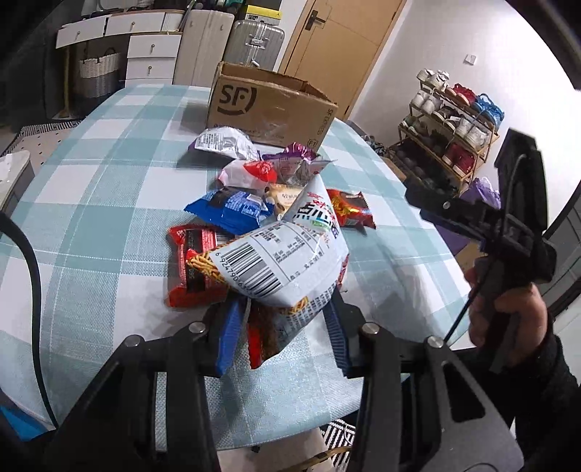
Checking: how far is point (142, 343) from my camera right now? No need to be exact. 6 cm
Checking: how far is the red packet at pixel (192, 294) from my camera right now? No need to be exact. 15 cm
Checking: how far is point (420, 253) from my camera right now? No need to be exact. 33 cm
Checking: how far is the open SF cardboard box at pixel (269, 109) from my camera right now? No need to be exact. 33 cm
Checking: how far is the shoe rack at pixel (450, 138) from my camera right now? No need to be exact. 121 cm
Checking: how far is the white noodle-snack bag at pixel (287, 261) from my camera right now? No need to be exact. 9 cm
